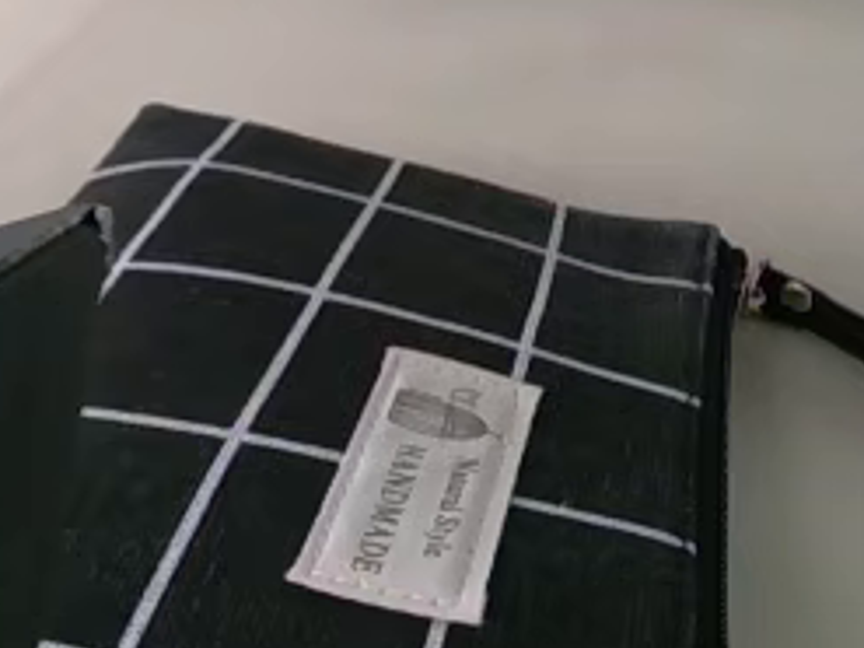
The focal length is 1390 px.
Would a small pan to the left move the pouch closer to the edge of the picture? no
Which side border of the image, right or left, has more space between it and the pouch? right
